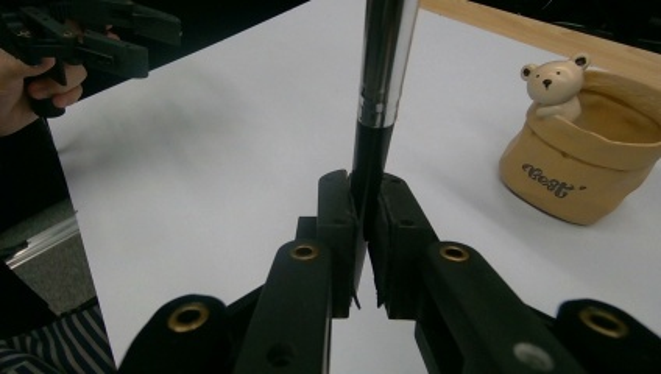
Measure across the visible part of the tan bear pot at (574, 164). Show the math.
Real size ≈ 9.7 cm
Edges: (548, 212), (625, 78)
Size in the image = √((625 - 548)² + (212 - 78)²) = 155 px
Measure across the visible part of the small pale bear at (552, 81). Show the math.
Real size ≈ 3.0 cm
Edges: (547, 115), (556, 61)
Size in the image = √((556 - 547)² + (115 - 61)²) = 55 px
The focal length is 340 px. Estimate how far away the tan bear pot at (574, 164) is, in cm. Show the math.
Depth = focal length · real size / size in the image = 340 · 9.7 / 155 = 21.3 cm
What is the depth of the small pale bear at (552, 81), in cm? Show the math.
Depth = focal length · real size / size in the image = 340 · 3.0 / 55 = 18.5 cm
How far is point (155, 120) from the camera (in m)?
0.386
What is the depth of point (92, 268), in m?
0.268
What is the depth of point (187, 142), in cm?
35.4
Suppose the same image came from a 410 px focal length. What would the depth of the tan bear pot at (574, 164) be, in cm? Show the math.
Depth = focal length · real size / size in the image = 410 · 9.7 / 155 = 25.7 cm
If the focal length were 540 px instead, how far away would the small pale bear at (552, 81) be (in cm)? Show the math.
Depth = focal length · real size / size in the image = 540 · 3.0 / 55 = 29.5 cm
